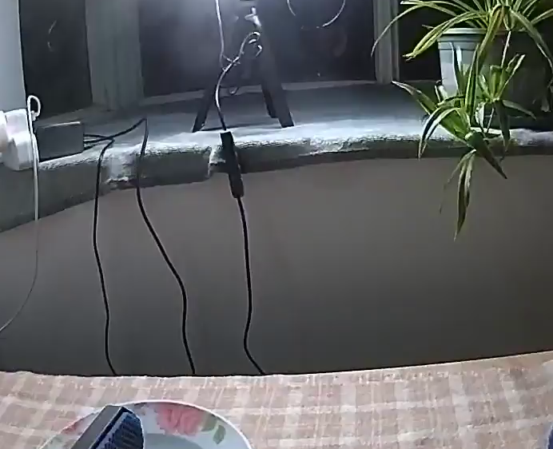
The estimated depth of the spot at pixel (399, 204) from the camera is 51.0 cm.
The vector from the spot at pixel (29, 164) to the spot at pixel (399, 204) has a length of 43.9 cm.
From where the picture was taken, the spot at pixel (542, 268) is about 51.3 cm away.
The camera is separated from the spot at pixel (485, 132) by 37.6 cm.
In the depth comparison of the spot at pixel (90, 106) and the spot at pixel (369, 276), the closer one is the spot at pixel (369, 276).
